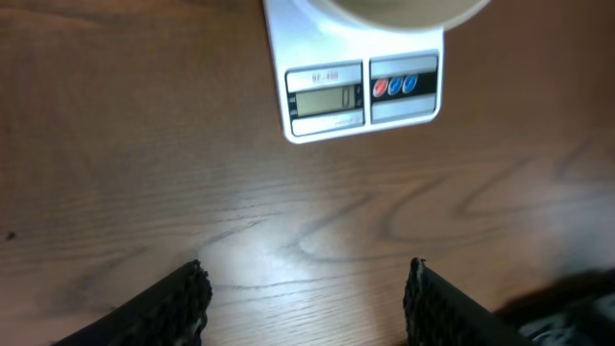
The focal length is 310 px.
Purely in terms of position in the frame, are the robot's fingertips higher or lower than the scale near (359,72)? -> lower
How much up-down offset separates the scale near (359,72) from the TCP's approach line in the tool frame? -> up: 1.3 inches
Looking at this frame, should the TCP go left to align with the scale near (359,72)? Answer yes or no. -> no
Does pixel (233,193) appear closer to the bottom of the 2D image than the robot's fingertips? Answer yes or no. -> no
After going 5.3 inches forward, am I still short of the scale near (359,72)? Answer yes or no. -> yes
